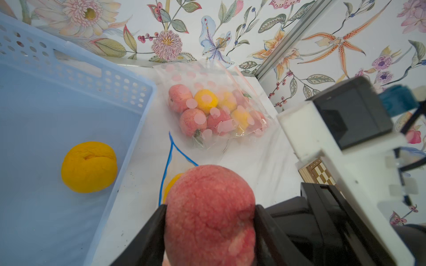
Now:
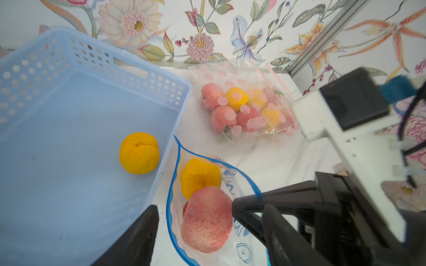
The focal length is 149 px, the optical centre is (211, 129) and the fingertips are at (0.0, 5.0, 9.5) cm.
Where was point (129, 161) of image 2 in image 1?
[75, 177]
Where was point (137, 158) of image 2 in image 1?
[86, 174]
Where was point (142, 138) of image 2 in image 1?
[93, 149]
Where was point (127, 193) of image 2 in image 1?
[72, 218]
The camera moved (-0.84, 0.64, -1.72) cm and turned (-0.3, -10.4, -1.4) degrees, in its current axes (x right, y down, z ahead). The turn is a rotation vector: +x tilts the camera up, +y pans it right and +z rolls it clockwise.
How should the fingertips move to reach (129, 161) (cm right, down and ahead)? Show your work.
Same point in image 1: (75, 177)
Lens distortion: small
Without the rotation = (75, 177) rotated by (0.3, 10.4, 1.4) degrees = (117, 167)
Parallax in x = 117 - 129 = -12 px
Pixels from centre = 117 - 211 = -94 px
Depth = (focal length * move right - pixels from centre * move ahead) / parallax = (149 * (-0.84) - (-94) * (-1.72)) / (-12) = (-125.16 - 161.68) / (-12) = -286.84 / (-12) = 23.9 cm
Right of the camera ≈ -13.0 cm
Down from the camera ≈ 4.7 cm
From the fingertips = (right, down, depth) - fingertips = (-13.0, 4.7, 23.9) - (0.0, 5.0, 9.5) = (-13.0, -0.3, 14.4) cm
Is that point where the fingertips would close? no
